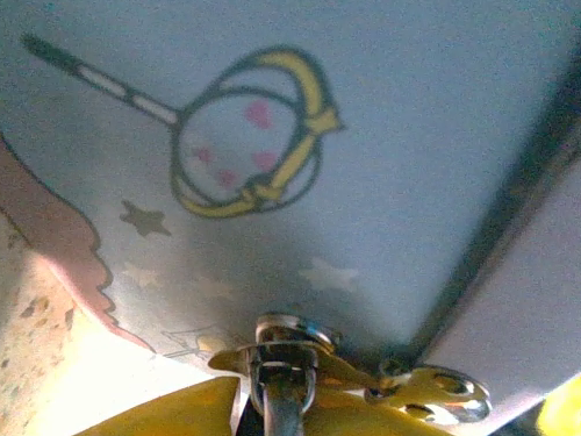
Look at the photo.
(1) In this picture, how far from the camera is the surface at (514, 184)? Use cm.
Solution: 4.6
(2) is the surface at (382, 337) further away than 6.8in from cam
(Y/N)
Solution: N
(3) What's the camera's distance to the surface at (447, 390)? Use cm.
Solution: 7.7
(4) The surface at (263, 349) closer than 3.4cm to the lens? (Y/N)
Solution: N
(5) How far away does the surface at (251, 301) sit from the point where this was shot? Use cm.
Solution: 7.3
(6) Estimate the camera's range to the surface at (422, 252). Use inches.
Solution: 2.2
